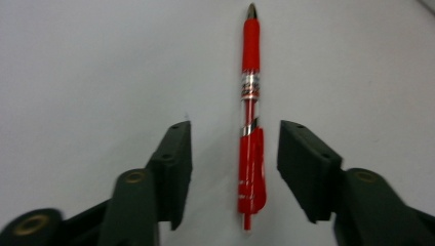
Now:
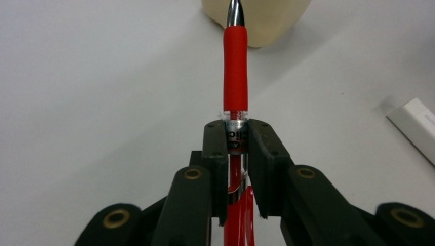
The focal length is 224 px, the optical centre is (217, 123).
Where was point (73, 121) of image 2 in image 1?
[65, 33]
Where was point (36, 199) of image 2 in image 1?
[41, 107]
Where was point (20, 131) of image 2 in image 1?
[14, 47]
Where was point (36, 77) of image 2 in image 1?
out of view
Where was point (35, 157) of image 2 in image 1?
[33, 70]
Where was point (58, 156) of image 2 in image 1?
[56, 67]
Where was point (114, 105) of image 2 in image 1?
[104, 14]
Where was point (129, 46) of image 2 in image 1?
out of view
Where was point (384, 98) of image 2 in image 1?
out of view
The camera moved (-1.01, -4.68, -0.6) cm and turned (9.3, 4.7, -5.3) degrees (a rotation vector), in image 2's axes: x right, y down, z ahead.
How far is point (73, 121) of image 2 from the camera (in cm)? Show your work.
Match in image 1: (65, 33)
Lens distortion: small
Corrected for the turn = (65, 33) rotated by (-9.3, -4.7, 5.3) degrees = (54, 55)
Disparity in y = 55 - 121 = -66 px
Pixels from centre = 55 - 123 = -68 px
Depth = (focal length · move down - pixels from centre · move ahead) / disparity = (224 · (-4.68) - (-68) · (-0.6)) / (-66) = (-1048.32 - 40.8) / (-66) = -1089.12 / (-66) = 16.5 cm
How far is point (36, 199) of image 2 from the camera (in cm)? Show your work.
Match in image 1: (41, 107)
Lens distortion: small
Corrected for the turn = (41, 107) rotated by (-9.3, -4.7, 5.3) degrees = (11, 125)
Disparity in y = 125 - 199 = -74 px
Pixels from centre = 125 - 123 = 2 px
Depth = (focal length · move down - pixels from centre · move ahead) / disparity = (224 · (-4.68) - 2 · (-0.6)) / (-74) = (-1048.32 - (-1.2)) / (-74) = -1047.12 / (-74) = 14.2 cm
